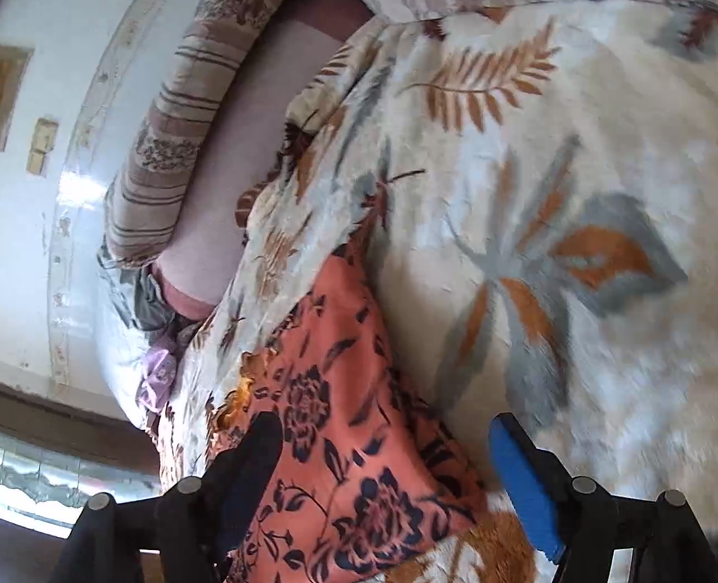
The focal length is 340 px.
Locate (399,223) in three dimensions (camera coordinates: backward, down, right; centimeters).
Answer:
(-25.9, -5.2, 3.0)

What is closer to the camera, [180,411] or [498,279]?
[498,279]

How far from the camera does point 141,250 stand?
1.966 feet

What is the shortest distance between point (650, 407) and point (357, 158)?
1.153 ft

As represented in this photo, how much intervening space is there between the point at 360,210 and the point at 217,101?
40.4cm

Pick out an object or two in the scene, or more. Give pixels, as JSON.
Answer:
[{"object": "white wall", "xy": [12, 180]}]

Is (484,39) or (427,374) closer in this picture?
(427,374)

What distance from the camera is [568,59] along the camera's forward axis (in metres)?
0.16

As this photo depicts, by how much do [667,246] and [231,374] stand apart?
0.53 metres

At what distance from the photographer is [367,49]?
17.62 inches

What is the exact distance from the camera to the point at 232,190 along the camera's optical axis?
0.61 meters

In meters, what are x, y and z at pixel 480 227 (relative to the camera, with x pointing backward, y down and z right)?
(-0.193, -0.039, 0.071)

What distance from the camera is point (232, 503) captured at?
68 millimetres

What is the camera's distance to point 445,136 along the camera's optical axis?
0.24 metres

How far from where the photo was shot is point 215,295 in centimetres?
72.6

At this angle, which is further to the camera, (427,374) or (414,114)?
(414,114)

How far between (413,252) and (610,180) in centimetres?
13.9

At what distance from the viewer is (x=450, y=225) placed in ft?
0.70
